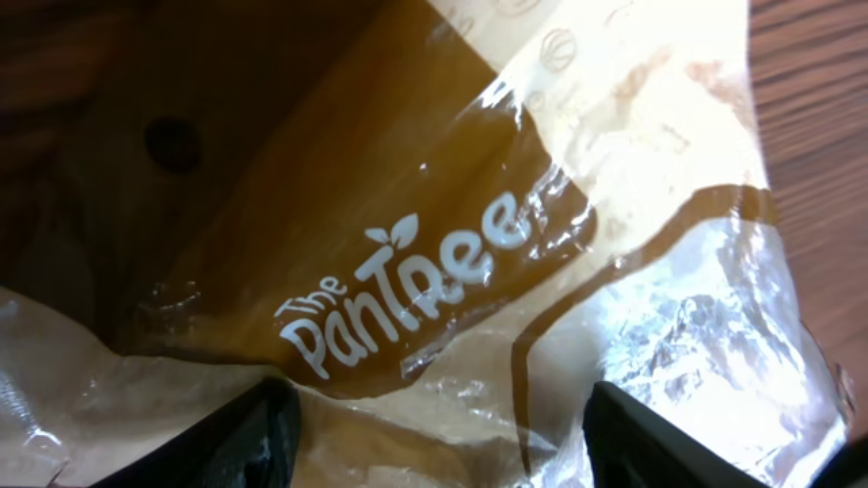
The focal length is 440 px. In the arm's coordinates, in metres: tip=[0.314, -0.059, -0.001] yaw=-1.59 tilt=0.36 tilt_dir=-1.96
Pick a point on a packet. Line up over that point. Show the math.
Packet: pixel (421, 197)
Where the gripper would land: (417, 367)
Error right in the image ~ 0.002 m
Error up in the image ~ 0.043 m
Image right, in the arm's axes = (cos(yaw), sin(yaw)) = (cos(-1.59), sin(-1.59)) = (-0.019, -1.000)
Image up, in the arm's axes = (-sin(yaw), cos(yaw)) = (1.000, -0.019)
Move = error right * image right + error up * image up = 0.002 * (-0.019, -1.000) + 0.043 * (1.000, -0.019) = (0.043, -0.003) m
New position = tip + move = (0.314, -0.059) + (0.043, -0.003) = (0.357, -0.062) m
Length of the move = sqrt(0.043**2 + (-0.003)**2) = 0.043 m
Lined up before moving (within 0.02 m)? 0.043 >= 0.02, so no
